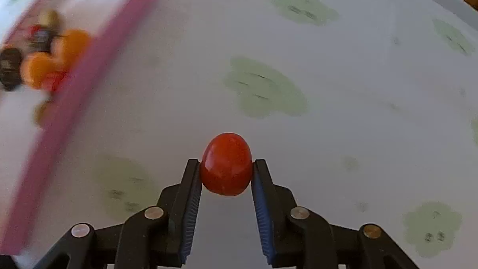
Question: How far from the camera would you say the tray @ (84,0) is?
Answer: 25.6 centimeters

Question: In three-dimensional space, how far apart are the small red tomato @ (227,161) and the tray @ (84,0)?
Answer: 28.2 centimeters

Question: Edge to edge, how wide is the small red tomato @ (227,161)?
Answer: 2.4 centimeters

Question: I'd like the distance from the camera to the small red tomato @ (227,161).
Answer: 11.0 centimeters

